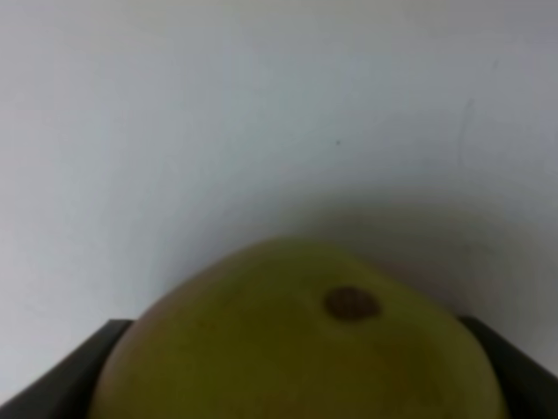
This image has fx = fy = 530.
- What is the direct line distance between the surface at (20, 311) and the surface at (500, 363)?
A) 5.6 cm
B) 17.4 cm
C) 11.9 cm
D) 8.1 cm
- C
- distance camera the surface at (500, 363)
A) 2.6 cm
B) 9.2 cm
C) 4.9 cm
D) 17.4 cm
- B
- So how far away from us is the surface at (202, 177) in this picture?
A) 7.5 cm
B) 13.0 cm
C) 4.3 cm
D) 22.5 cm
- B
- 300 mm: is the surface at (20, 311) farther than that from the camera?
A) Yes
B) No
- B
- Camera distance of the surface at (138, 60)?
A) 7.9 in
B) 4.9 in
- B
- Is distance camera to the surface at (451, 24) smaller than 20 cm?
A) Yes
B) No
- A
